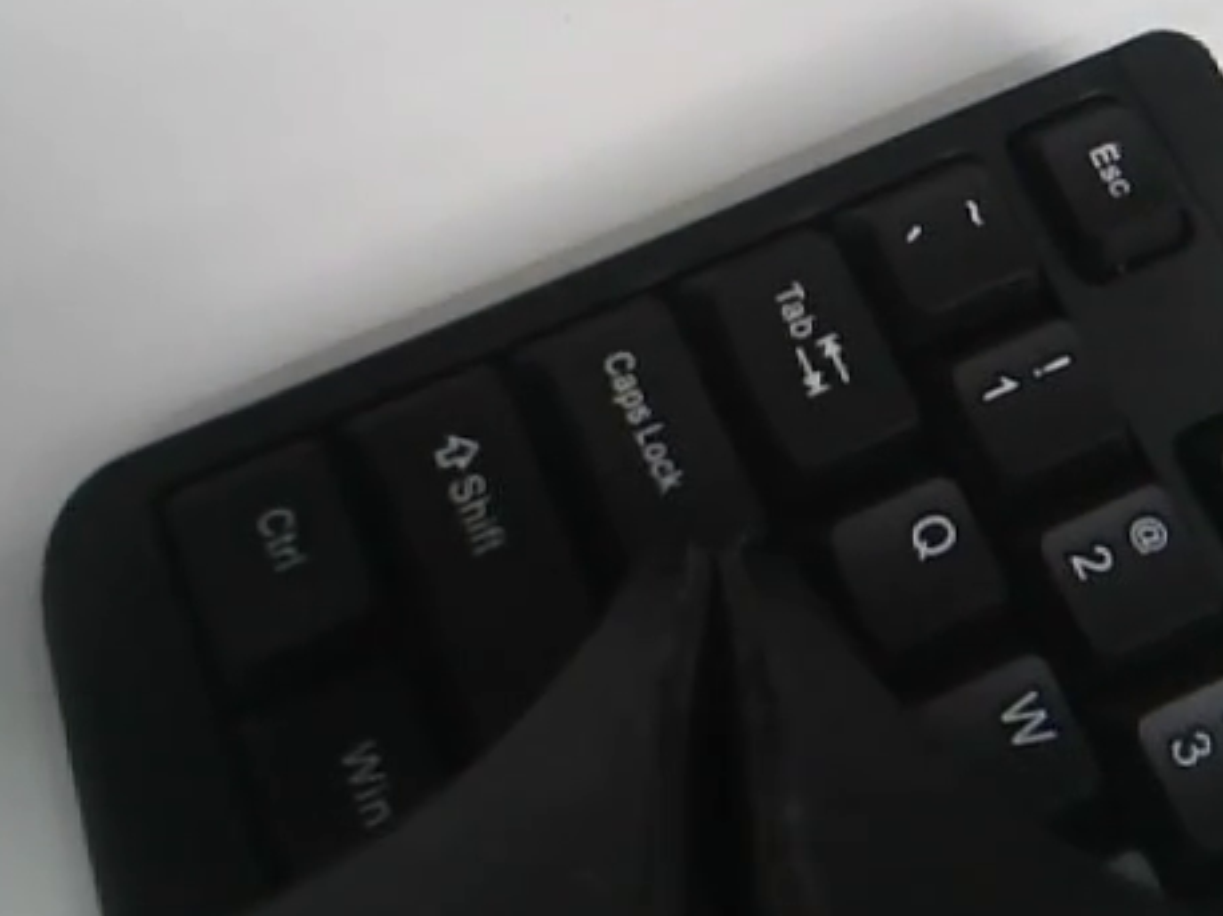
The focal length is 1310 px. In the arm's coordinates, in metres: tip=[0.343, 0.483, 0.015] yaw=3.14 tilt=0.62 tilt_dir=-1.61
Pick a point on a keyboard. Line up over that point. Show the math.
Keyboard: at (1037, 367)
Going straight down, the gripper lands at: (697, 708)
Offset right in the image ≈ 0.033 m
Offset up in the image ≈ 0.034 m
Image right, in the arm's axes = (cos(yaw), sin(yaw)) = (cos(3.14), sin(3.14)) = (-1.000, 0.002)
Image up, in the arm's axes = (-sin(yaw), cos(yaw)) = (-0.002, -1.000)
Move = offset right × image right + offset up × image up = 0.033 × (-1.000, 0.002) + 0.034 × (-0.002, -1.000) = (-0.033, -0.034) m
New position = tip + move = (0.343, 0.483) + (-0.033, -0.034) = (0.310, 0.449) m
Distance to move = √((-0.033)² + (-0.034)²) = 0.047 m
Lined up already (within 0.02 m)? 0.047 ≥ 0.02, so no
